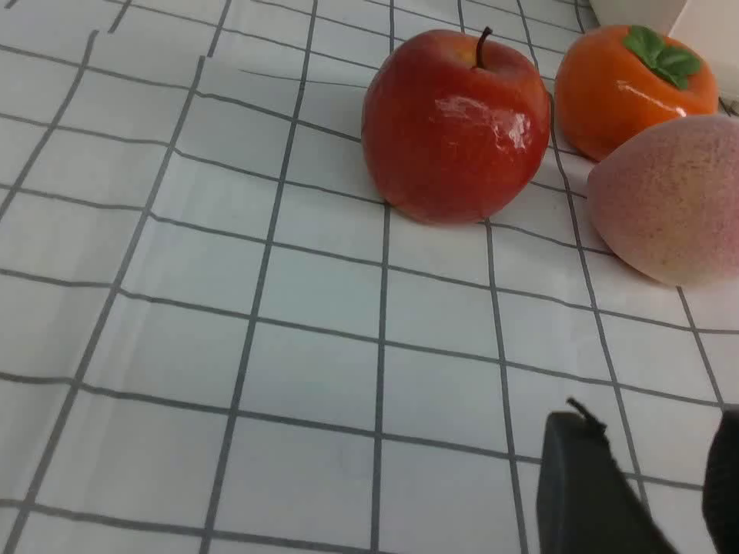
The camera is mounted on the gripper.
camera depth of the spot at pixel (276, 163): 0.31 m
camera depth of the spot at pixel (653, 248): 0.29 m
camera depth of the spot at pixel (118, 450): 0.20 m
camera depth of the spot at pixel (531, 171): 0.29 m
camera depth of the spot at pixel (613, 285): 0.31 m
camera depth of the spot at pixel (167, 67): 0.34 m
